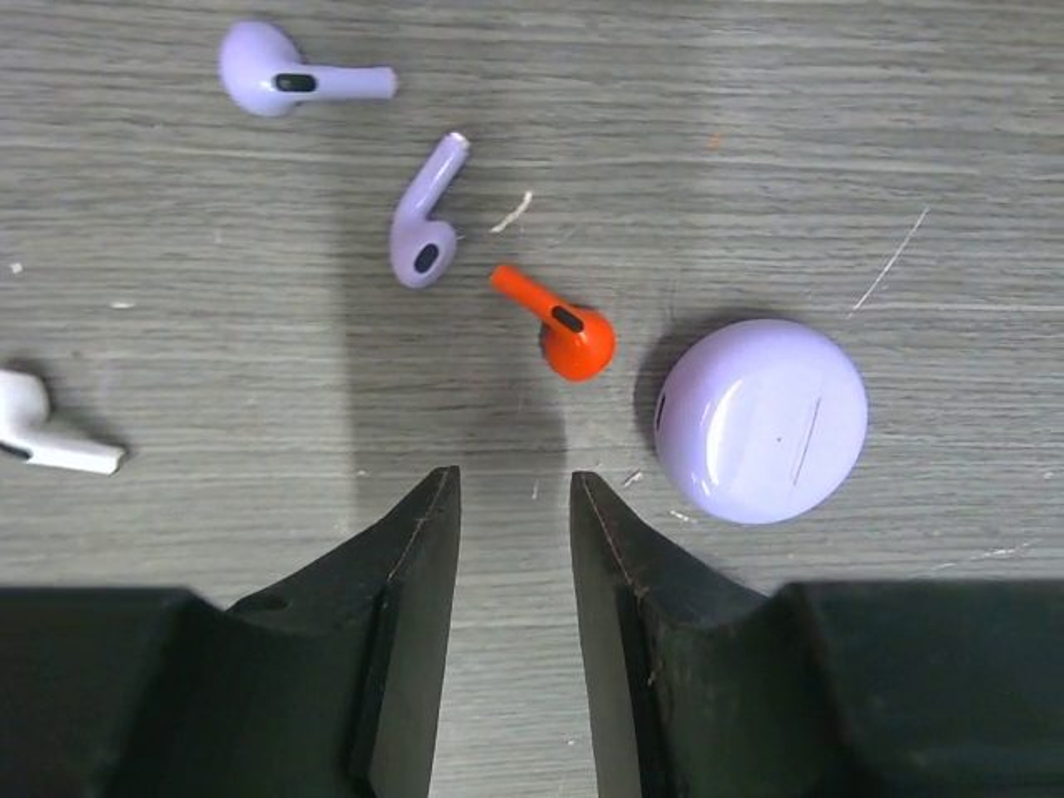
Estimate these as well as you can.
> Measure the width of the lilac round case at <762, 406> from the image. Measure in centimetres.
4.7
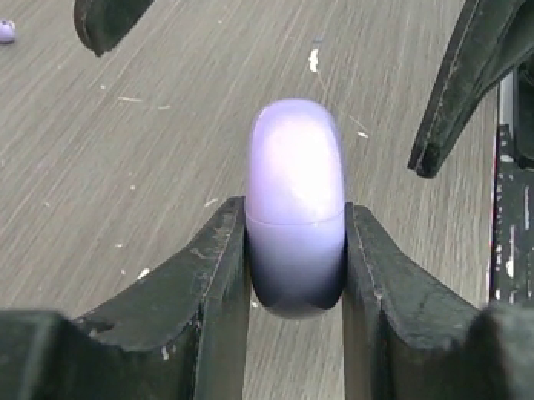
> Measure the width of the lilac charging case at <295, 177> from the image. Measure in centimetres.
2.0
